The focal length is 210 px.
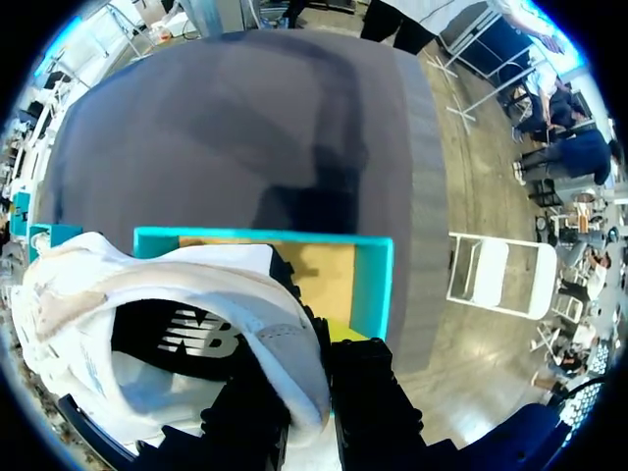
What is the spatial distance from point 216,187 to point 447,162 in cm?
162.2

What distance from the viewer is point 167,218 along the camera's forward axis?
35.9 cm

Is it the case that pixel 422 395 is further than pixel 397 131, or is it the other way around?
pixel 422 395

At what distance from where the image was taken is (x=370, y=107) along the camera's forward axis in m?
0.407

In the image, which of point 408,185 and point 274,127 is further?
point 408,185

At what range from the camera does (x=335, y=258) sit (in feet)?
1.285

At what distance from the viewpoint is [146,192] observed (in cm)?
35.2

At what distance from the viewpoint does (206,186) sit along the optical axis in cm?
36.9

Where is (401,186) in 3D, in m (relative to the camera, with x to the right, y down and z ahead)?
(0.194, -0.116, 0.412)

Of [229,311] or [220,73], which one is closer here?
[229,311]

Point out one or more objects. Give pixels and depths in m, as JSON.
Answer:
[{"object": "box", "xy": [373, 280], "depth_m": 0.306}]

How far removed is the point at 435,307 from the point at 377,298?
26.2 cm

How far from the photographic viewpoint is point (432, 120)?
0.426 m

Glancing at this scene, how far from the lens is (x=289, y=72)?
386 millimetres

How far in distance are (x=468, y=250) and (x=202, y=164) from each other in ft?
5.807

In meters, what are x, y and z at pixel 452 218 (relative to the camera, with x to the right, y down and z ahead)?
(1.045, -0.163, 1.286)

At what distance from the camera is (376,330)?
0.903 ft

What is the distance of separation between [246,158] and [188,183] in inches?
5.28
